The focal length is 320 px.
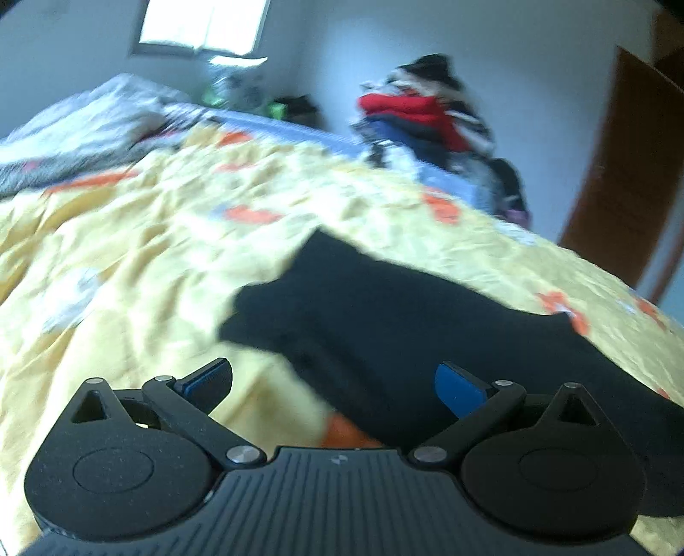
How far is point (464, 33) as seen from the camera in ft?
5.560

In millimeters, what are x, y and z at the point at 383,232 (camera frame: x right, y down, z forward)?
(59, -72, 409)

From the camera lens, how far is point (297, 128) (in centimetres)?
107.5

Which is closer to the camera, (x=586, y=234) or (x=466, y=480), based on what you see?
(x=466, y=480)

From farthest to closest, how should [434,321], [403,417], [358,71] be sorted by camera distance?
[358,71]
[434,321]
[403,417]

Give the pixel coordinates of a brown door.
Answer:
(632, 170)

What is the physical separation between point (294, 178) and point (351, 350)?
39.8 cm

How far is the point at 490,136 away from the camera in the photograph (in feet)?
5.944

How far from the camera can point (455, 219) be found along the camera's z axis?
1.806 feet

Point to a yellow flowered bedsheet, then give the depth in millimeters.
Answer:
(141,256), 242 millimeters

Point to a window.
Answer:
[200, 25]

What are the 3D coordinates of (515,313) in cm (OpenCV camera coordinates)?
(17.4, 2.6, 27.8)

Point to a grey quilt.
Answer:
[81,128]

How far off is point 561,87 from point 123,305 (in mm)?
2688

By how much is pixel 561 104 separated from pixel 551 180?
0.612 m

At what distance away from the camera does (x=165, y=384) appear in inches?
3.52

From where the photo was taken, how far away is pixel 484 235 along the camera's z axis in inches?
20.66

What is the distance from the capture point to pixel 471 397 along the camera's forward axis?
0.338 ft

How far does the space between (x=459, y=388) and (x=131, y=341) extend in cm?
19.0

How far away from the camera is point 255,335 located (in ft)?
0.629

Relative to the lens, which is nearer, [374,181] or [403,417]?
[403,417]
